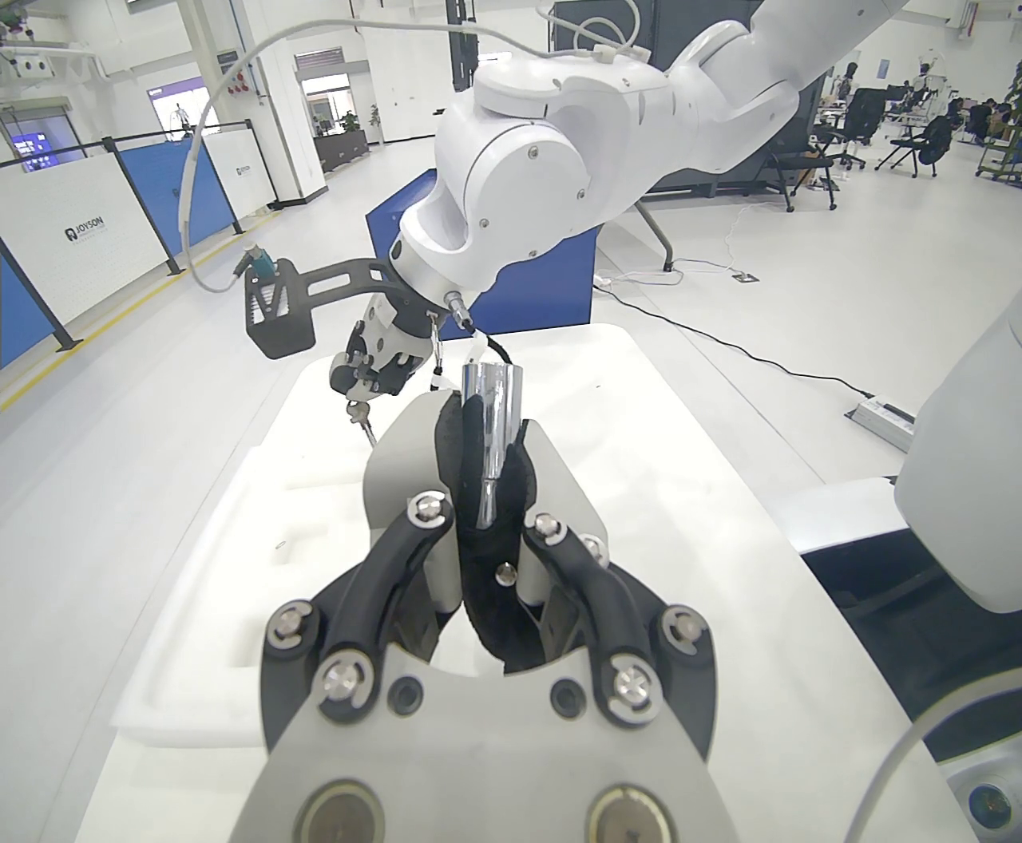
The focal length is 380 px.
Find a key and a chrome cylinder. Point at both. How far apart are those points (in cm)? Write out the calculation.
Key: at (356, 408), depth ≈ 38.7 cm
Chrome cylinder: at (495, 381), depth ≈ 12.8 cm
Offset across the image ≈ 13.6 cm
Depth offset = 38.7 - 12.8 = 25.9 cm
Straight-line distance = √(offset across the image² + depth offset²) = √(13.6² + 25.9²) = 29.3 cm
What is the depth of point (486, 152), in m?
0.201
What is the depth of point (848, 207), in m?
3.250
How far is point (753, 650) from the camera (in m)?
0.282
